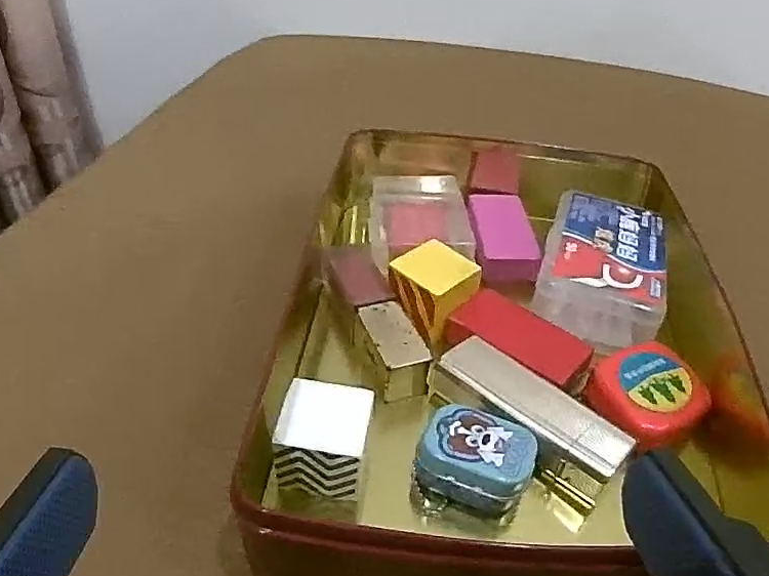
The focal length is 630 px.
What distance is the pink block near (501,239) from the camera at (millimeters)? Around 319 mm
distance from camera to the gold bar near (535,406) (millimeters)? Around 223 mm
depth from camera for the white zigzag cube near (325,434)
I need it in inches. Around 7.9 in
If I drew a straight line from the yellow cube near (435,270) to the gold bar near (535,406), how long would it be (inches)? Around 3.1 in
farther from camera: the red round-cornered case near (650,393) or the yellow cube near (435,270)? The yellow cube
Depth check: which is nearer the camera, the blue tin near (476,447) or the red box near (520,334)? The blue tin
